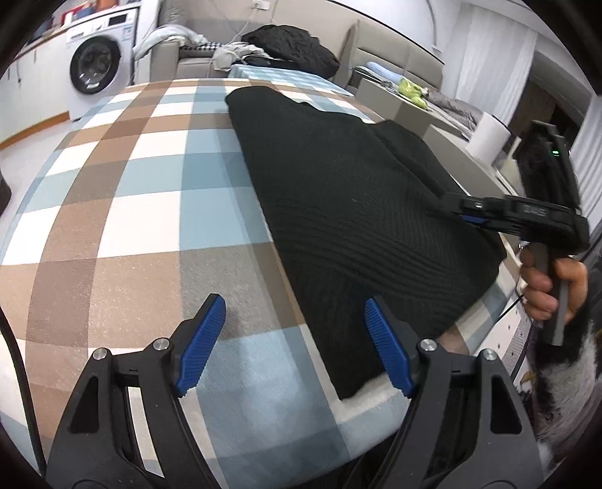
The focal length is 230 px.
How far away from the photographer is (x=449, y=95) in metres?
2.641

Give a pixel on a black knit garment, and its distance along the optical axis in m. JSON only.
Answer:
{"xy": [357, 210], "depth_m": 0.193}

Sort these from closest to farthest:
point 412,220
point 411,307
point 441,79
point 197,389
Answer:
point 197,389 < point 411,307 < point 412,220 < point 441,79

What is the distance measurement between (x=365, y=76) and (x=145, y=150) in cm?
317.2

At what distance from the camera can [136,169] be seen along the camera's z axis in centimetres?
20.7

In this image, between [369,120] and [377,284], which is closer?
[377,284]

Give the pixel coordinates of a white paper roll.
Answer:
(488, 136)

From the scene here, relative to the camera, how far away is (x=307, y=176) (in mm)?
212

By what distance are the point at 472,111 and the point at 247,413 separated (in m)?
3.793

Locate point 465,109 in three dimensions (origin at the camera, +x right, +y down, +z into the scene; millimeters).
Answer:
(2382, -1760, 2152)

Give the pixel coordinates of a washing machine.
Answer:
(100, 64)

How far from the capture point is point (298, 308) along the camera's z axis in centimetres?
15.3

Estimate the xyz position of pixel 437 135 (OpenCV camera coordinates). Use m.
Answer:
(0.412, -0.290, 0.517)

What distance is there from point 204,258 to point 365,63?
3.645 metres

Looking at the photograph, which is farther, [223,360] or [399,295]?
[399,295]

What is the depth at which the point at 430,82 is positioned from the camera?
271.9 cm

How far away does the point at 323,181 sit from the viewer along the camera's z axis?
8.25 inches

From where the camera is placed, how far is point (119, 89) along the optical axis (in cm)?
136.7

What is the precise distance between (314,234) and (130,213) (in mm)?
160

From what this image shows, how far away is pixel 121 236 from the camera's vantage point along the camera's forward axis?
5.94 inches
